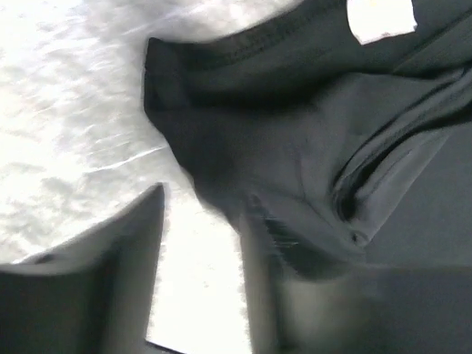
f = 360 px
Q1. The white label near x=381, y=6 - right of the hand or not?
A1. yes

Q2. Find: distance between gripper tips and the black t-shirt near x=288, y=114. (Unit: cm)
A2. About 7.4 cm straight-line.

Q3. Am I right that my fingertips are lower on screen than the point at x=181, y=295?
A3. No.

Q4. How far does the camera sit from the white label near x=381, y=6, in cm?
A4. Roughly 17.2 cm from the viewpoint.

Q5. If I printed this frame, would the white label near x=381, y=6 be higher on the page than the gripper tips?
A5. Yes.

